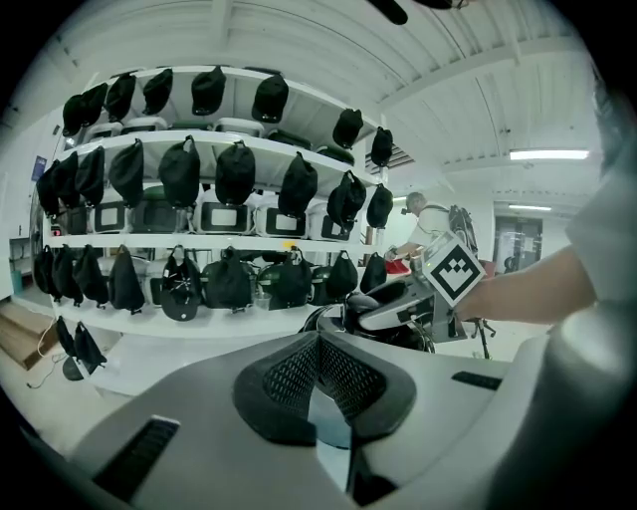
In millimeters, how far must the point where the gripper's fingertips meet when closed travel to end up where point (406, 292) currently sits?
161

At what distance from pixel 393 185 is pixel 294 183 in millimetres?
4496

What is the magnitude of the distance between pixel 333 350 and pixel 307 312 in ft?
2.65

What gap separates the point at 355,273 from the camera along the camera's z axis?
73.7cm

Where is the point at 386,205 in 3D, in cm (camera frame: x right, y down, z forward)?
(38.9, -28.7, 77.8)

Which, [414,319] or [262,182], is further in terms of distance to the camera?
[262,182]

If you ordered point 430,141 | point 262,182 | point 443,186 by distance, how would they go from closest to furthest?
point 262,182 → point 430,141 → point 443,186

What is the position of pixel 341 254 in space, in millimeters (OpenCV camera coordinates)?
(125, -11, 759)

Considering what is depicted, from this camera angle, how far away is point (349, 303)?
0.26 metres

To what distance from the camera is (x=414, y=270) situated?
8.54 inches

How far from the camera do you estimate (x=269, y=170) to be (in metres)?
0.79

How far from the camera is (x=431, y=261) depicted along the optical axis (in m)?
0.17

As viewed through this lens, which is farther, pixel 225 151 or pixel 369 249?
pixel 369 249

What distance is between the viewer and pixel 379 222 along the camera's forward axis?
840mm

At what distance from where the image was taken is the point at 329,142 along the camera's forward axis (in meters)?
1.05

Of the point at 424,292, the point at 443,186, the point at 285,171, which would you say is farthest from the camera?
the point at 443,186

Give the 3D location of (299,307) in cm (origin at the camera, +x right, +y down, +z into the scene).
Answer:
(-11.1, 30.9, 88.8)

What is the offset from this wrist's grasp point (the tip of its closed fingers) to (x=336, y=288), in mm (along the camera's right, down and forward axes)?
(92, 108, 641)

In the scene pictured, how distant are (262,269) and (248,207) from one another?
1.149ft

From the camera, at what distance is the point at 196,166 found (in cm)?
38.9

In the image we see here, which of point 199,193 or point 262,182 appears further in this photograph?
point 262,182

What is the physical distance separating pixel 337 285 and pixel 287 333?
34.6 cm

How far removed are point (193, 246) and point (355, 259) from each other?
105.5 centimetres

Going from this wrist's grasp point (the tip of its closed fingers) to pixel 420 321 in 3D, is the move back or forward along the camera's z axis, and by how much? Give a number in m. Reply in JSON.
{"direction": "forward", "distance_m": 0.086}

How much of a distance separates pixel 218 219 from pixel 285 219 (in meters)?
0.35

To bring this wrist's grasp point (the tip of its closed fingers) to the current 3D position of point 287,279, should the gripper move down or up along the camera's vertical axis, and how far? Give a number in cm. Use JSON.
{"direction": "down", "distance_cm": 3.8}

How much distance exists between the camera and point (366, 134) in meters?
0.90
